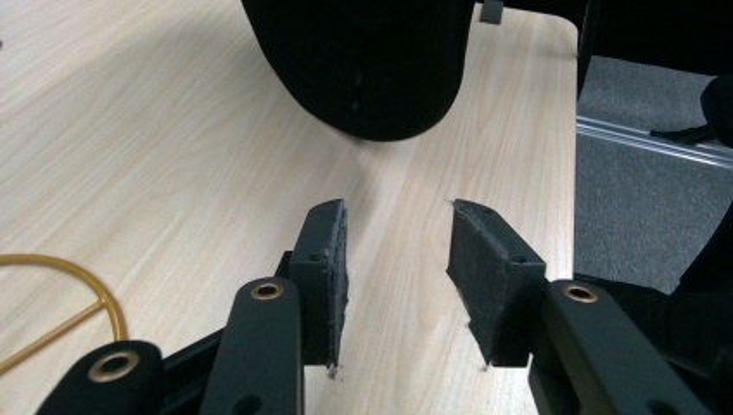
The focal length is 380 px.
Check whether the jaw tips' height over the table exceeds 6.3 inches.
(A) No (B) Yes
A
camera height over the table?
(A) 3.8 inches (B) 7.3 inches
B
